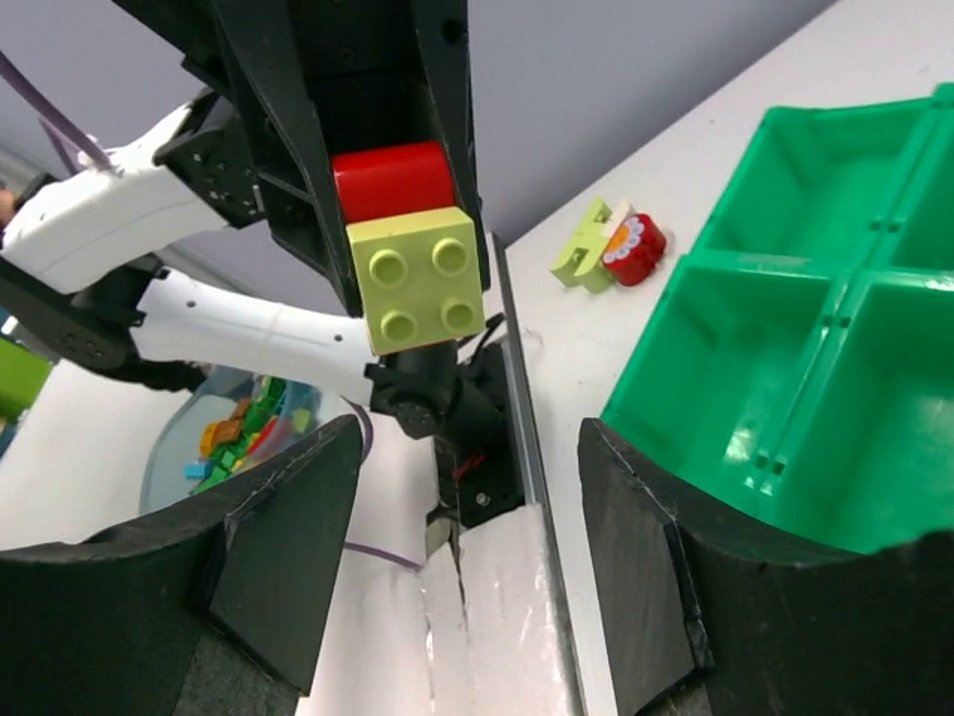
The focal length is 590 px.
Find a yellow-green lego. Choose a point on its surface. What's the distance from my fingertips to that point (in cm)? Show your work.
Where the fingertips would meet: pixel (467, 427), depth: about 14.9 cm
Yellow-green lego: pixel (415, 260), depth: about 14.7 cm
Ahead = object depth - fingertip depth = 14.7 - 14.9 = -0.2 cm
Right of the fingertips: about -1.3 cm
Down from the fingertips: about -4.2 cm
Distance = sqrt(ahead^2 + right^2 + down^2) = sqrt((-0.2)^2 + (-1.3)^2 + (-4.2)^2) = 4.4 cm
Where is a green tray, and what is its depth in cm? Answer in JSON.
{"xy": [780, 342], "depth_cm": 42.0}
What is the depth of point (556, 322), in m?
0.61
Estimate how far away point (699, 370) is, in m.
0.44
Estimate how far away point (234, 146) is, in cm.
29.8
